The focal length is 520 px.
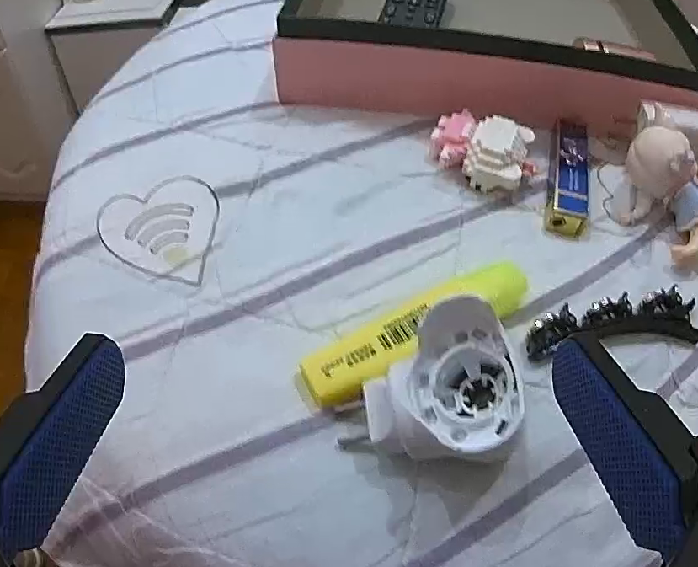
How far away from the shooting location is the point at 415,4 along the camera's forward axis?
0.335 meters

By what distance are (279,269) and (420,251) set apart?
0.216 ft

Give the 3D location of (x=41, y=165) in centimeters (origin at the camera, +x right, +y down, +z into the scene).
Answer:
(-73.9, -25.5, 106.7)

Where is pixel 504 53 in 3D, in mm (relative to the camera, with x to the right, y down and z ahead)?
(87, -123, 256)

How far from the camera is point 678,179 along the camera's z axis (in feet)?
0.758

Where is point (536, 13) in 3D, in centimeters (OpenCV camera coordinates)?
(15.9, -21.6, 36.7)

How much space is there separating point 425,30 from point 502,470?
0.719 ft

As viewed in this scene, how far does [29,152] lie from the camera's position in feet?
3.390

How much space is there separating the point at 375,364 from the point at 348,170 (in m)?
0.115

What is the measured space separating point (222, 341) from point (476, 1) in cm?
34.1

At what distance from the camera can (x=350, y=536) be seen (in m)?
0.173

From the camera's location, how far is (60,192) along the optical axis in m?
0.260

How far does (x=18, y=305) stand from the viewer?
1027 mm

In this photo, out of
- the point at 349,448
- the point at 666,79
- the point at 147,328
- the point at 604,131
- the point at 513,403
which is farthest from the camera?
the point at 604,131

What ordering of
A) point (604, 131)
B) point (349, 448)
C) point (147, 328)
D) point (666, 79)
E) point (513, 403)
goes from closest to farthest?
point (513, 403), point (349, 448), point (147, 328), point (666, 79), point (604, 131)

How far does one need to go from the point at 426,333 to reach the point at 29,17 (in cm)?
110.4

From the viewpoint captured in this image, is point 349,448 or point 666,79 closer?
point 349,448

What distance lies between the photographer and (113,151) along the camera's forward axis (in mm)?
274

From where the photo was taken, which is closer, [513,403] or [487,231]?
[513,403]

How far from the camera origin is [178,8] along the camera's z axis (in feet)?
3.150

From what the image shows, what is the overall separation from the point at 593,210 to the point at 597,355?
0.188m

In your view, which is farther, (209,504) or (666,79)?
(666,79)

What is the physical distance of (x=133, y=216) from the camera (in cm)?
24.8
